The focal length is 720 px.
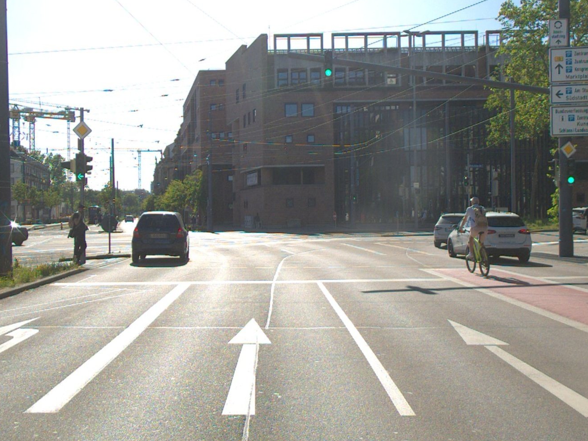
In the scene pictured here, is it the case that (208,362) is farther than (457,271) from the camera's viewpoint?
No

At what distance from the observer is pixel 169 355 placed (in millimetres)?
7751

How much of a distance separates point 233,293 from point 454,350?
616 cm

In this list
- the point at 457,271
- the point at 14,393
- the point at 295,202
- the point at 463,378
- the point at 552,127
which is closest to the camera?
the point at 14,393

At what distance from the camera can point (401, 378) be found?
22.2 ft

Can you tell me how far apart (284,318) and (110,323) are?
8.06 feet

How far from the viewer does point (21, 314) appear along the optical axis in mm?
10779

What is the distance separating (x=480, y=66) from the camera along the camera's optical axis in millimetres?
79608

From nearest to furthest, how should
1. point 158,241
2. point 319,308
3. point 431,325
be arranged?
1. point 431,325
2. point 319,308
3. point 158,241

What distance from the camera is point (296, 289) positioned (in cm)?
1440

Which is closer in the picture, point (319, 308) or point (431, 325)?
point (431, 325)

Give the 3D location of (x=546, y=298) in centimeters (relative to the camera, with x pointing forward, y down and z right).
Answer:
(1268, 130, 443)

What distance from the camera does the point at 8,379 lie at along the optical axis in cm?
658

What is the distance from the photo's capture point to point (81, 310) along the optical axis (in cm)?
1118

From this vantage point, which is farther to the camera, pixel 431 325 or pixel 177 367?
pixel 431 325

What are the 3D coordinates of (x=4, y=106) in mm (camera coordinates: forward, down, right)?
(14941, -2238, -5989)

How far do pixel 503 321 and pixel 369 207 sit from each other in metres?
67.4

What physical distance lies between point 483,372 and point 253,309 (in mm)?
5135

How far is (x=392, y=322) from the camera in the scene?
10111 mm

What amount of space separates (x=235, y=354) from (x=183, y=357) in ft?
1.83

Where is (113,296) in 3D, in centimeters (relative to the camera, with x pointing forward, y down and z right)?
(1321, 131, -328)

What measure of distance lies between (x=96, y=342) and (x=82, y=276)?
28.9 feet

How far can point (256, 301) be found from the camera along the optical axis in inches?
488
